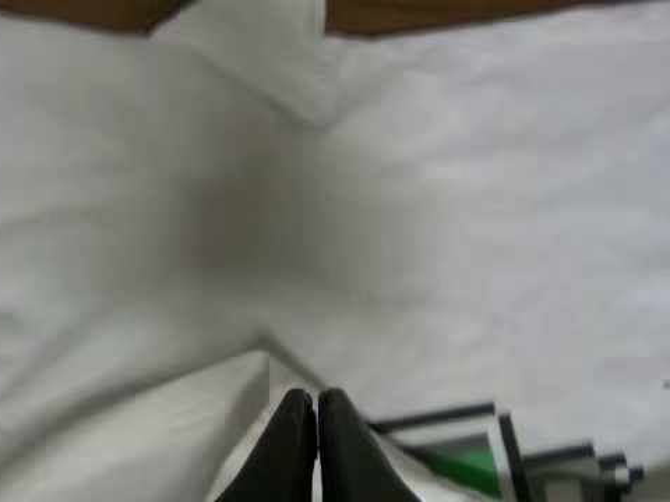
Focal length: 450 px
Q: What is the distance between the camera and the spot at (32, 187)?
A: 7.5 inches
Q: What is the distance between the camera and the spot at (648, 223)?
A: 8.9 inches
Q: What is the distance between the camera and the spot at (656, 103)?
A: 9.5 inches
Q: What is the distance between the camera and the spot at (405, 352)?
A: 7.9 inches
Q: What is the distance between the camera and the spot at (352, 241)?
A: 8.2 inches
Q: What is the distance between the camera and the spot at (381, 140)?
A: 8.6 inches
